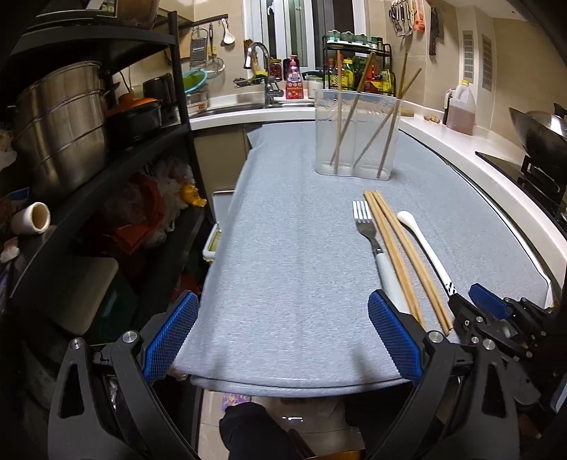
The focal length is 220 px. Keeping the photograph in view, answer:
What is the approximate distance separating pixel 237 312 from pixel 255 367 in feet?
0.176

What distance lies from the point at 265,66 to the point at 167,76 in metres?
0.547

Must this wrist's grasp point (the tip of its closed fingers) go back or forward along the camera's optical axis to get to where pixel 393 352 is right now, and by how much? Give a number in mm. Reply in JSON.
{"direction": "back", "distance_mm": 56}

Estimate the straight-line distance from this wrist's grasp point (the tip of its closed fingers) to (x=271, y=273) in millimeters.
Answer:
83

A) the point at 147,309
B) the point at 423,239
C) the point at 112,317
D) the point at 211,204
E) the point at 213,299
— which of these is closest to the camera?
the point at 213,299

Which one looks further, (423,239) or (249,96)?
(249,96)

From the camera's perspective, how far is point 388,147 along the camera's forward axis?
33.2cm

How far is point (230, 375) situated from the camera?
0.430 ft

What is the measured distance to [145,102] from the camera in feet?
1.616

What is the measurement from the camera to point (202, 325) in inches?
6.65

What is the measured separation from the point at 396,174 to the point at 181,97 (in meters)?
0.757

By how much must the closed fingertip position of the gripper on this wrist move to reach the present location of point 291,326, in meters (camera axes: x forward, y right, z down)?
(0.036, 0.006, 0.044)

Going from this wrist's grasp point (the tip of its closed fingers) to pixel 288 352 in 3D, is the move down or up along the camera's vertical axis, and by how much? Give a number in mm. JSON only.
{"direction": "down", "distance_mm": 58}

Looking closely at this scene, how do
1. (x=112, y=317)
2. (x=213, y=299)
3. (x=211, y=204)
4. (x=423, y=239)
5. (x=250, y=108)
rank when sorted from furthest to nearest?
(x=250, y=108)
(x=211, y=204)
(x=112, y=317)
(x=423, y=239)
(x=213, y=299)

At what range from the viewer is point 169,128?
672 mm

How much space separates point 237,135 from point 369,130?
599 millimetres

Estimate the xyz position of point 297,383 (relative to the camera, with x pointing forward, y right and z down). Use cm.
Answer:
(12.7, 1.0, 10.9)

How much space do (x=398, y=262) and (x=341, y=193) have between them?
155mm

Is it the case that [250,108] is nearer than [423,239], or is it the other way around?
[423,239]

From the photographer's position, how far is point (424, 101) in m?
0.718

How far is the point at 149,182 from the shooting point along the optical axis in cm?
61.1

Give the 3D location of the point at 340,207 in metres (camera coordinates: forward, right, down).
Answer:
(0.298, 0.079, -0.032)

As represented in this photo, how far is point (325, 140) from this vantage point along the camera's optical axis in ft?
1.132

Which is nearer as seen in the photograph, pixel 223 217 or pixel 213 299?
pixel 213 299

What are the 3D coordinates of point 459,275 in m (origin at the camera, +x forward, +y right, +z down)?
(0.187, 0.202, 0.052)

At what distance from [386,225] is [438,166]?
32.8cm

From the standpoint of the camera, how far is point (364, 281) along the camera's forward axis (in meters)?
0.197
